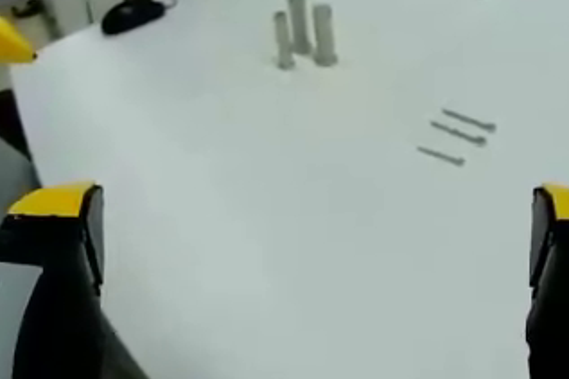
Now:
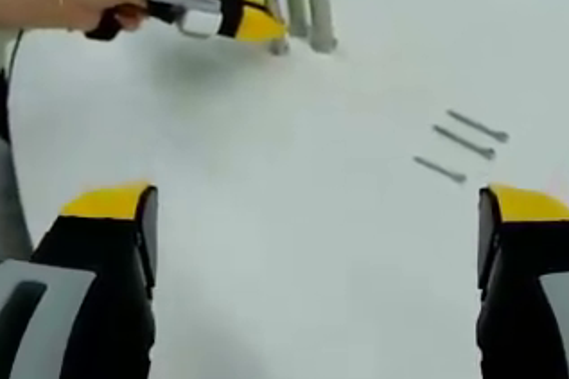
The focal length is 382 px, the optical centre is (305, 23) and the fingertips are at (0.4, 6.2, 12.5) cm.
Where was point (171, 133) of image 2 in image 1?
[181, 140]
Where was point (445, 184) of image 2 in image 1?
[445, 169]
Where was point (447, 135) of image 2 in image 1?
[443, 128]
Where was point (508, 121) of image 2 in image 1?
[495, 115]
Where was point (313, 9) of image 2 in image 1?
[316, 28]
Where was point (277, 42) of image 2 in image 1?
[282, 57]
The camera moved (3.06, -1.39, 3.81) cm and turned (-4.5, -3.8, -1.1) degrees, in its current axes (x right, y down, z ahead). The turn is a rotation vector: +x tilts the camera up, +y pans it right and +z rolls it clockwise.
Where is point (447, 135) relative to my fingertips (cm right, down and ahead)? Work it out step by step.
Match in image 1: (443, 128)
Lens distortion: large, but it has little effect on this depth
Corrected for the turn = (443, 128) rotated by (4.5, 3.8, 1.1) degrees = (468, 102)
Disparity in y = 102 - 135 = -33 px
Pixels from centre = 102 - 23 = 79 px
Depth = (focal length × move down - pixels from centre × move ahead) / disparity = (382 × (-1.39) - 79 × 3.81) / (-33) = (-530.98 - 300.99) / (-33) = -831.97 / (-33) = 25.2 cm
Right of the camera ≈ 10.2 cm
Down from the camera ≈ 8.0 cm
From the fingertips = (right, down, depth) - fingertips = (10.2, 8.0, 25.2) - (0.4, 6.2, 12.5) = (9.8, 1.8, 12.7) cm
Between the fingers? no
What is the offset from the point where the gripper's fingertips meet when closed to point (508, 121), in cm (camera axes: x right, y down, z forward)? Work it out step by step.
Match in image 1: (495, 115)
Lens distortion: large, but it has little effect on this depth
Corrected for the turn = (495, 115) rotated by (4.5, 3.8, 1.1) degrees = (523, 90)
Disparity in y = 90 - 121 = -31 px
Pixels from centre = 90 - 23 = 67 px
Depth = (focal length × move down - pixels from centre × move ahead) / disparity = (382 × (-1.39) - 67 × 3.81) / (-31) = (-530.98 - 255.27) / (-31) = -786.25 / (-31) = 25.4 cm
Right of the camera ≈ 15.4 cm
Down from the camera ≈ 7.4 cm
From the fingertips = (right, down, depth) - fingertips = (15.4, 7.4, 25.4) - (0.4, 6.2, 12.5) = (15.0, 1.2, 12.9) cm
Between the fingers? no
